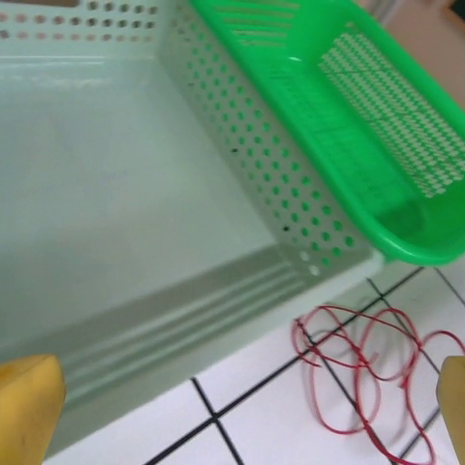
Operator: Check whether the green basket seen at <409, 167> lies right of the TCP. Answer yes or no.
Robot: Yes.
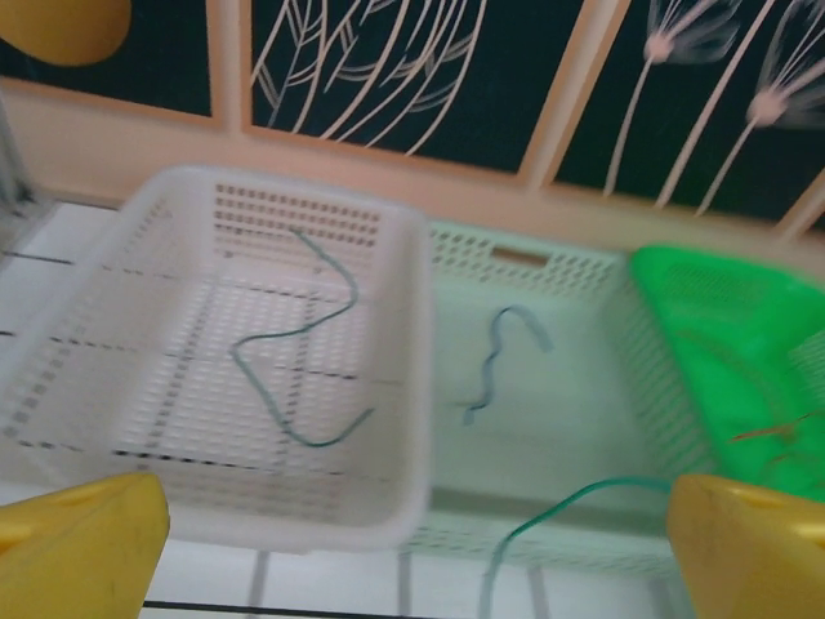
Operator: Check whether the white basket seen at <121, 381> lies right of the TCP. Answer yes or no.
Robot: No.
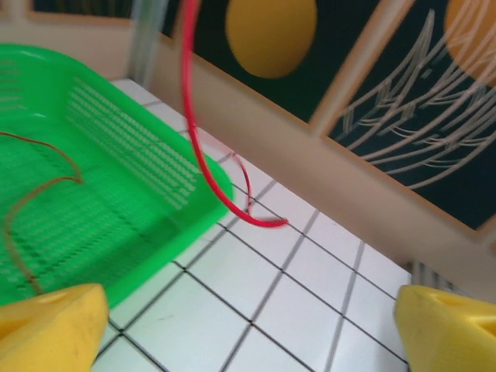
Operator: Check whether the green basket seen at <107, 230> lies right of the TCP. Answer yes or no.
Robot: No.
